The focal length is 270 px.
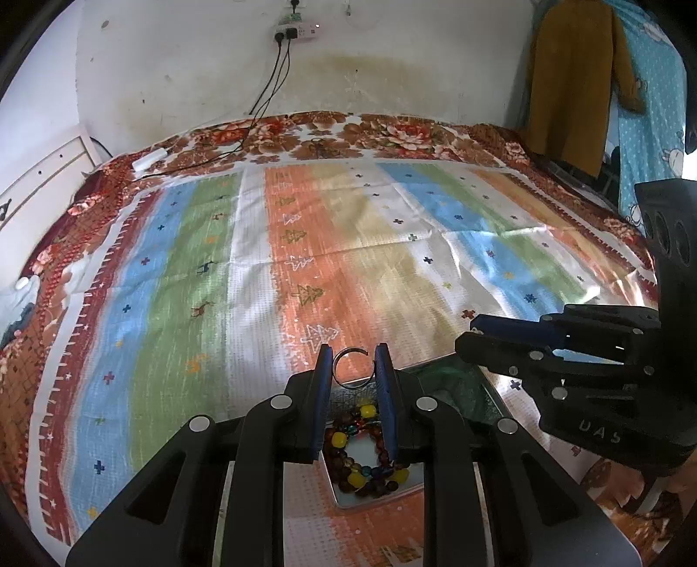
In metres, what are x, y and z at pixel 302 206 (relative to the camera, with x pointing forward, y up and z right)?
(0.505, 0.160, -0.100)

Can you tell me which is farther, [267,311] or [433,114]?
[433,114]

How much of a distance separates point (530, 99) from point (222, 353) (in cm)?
147.7

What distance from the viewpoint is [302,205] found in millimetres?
508

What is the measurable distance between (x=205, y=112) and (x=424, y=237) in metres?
0.971

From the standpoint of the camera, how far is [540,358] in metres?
0.095

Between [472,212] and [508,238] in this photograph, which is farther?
[472,212]

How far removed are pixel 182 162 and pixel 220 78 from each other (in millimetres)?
380

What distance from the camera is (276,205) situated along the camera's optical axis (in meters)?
0.504

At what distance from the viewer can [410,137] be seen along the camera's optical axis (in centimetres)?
89.4

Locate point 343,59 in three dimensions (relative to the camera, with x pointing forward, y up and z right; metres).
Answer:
(0.757, 0.887, -0.039)

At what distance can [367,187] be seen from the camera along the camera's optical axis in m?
0.586

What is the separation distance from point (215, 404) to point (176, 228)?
0.384 meters

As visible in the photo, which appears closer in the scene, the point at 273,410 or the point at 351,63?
the point at 273,410

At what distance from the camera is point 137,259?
0.363 metres

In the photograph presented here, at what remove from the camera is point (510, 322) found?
0.135 m

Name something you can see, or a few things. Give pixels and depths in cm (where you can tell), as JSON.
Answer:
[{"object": "striped bedspread", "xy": [304, 262], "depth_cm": 38.5}, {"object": "metal tin", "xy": [348, 497], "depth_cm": 16.7}, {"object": "thin silver ring", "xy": [353, 366]}]

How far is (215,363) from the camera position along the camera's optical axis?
0.820 feet
